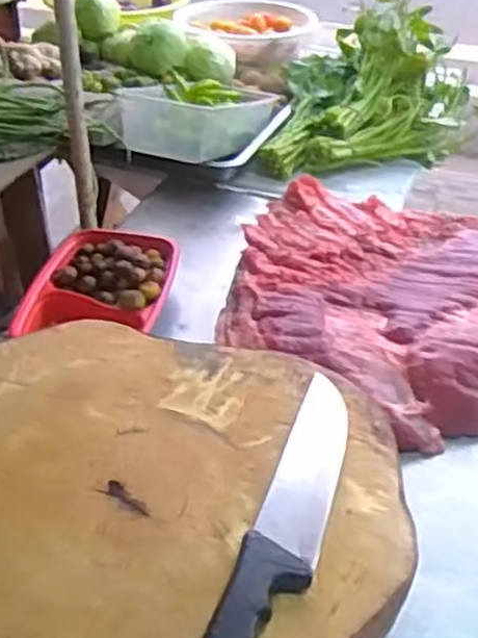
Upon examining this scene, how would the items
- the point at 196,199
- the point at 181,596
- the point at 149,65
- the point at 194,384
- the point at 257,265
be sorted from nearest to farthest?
the point at 181,596 < the point at 194,384 < the point at 257,265 < the point at 196,199 < the point at 149,65

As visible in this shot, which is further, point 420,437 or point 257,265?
point 257,265

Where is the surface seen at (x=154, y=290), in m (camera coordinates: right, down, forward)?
(-0.092, -0.032, 0.842)

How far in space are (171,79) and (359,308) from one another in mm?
569

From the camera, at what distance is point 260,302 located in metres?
0.822

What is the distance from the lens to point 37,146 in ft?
2.889

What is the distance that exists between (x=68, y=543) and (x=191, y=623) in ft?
0.332

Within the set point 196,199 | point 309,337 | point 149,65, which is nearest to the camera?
point 309,337

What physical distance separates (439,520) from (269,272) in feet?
1.024

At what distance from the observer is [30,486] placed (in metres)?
0.582

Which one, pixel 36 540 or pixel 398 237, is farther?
pixel 398 237

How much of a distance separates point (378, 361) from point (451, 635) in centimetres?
25.6

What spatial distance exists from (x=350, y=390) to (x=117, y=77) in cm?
71.6

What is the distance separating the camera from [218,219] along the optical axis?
104.5cm

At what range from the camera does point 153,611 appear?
1.696 feet

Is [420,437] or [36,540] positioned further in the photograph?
[420,437]

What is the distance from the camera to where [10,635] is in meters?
0.493

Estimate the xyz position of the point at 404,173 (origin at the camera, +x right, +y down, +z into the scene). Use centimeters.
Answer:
(24.8, -21.9, 114.2)

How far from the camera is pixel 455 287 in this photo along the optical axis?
0.852 m

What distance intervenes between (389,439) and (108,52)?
94.2 cm

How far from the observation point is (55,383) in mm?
669

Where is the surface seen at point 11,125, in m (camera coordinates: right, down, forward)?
(-0.263, -0.225, 0.882)

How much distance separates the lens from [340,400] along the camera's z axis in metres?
0.668
